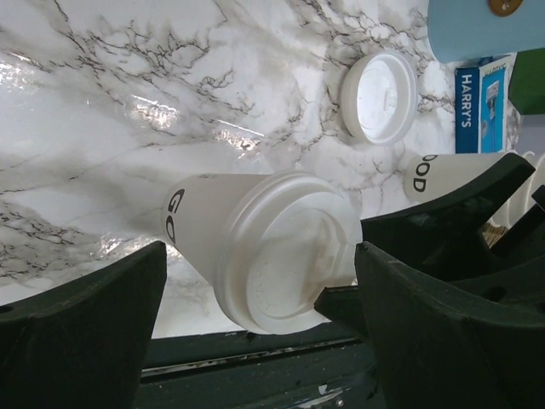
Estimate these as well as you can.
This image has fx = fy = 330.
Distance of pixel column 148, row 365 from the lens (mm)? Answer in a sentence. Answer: The estimated depth of pixel column 148, row 365 from the camera is 263 millimetres.
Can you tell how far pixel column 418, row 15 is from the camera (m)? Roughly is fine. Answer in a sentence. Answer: Looking through the camera, pixel column 418, row 15 is about 0.40 metres away.
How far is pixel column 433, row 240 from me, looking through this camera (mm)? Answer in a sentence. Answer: The distance between the lens and pixel column 433, row 240 is 216 millimetres.
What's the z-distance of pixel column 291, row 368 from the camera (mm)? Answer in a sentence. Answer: In camera coordinates, pixel column 291, row 368 has a depth of 370 millimetres.
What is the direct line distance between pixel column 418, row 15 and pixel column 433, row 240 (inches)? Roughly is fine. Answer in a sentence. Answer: The direct distance between pixel column 418, row 15 and pixel column 433, row 240 works out to 13 inches.
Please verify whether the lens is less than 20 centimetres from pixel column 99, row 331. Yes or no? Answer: Yes.
